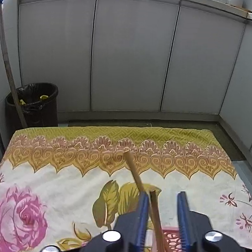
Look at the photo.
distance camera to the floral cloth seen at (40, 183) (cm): 39.6
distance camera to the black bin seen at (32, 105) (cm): 74.8
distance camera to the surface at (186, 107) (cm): 118.6
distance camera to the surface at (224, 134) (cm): 117.6
